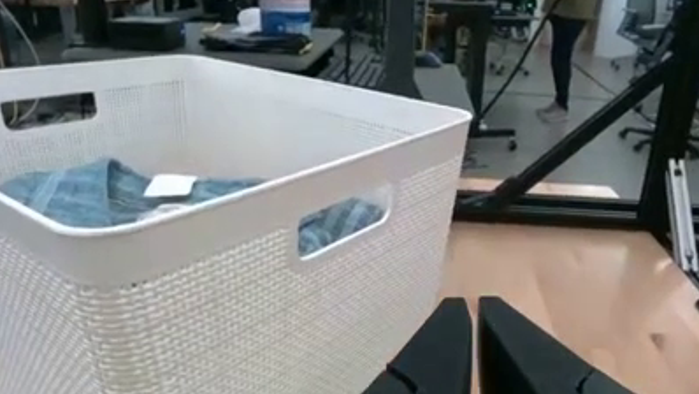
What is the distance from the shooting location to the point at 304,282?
0.320 meters

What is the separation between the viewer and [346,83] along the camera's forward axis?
114.2 cm

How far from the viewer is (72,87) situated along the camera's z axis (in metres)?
0.563

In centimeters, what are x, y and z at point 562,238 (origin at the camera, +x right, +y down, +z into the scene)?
(28.4, 5.5, 73.0)

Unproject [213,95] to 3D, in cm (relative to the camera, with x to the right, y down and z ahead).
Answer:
(-14.0, -10.5, 61.9)

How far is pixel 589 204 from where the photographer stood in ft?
2.657

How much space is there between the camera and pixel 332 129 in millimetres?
519

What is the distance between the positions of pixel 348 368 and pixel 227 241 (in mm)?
171

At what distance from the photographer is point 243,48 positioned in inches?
47.22

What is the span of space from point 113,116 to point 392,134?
0.296 metres

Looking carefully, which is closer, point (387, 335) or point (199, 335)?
point (199, 335)

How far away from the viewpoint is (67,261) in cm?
23.5

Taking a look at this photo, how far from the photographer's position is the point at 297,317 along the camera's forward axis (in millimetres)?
327

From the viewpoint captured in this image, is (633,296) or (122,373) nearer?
(122,373)

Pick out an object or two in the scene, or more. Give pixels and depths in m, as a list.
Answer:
- table (587,285): 0.615 m

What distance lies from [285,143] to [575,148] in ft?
1.308

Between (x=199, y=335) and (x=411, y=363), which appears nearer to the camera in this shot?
(x=411, y=363)

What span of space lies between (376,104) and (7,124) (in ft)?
1.075
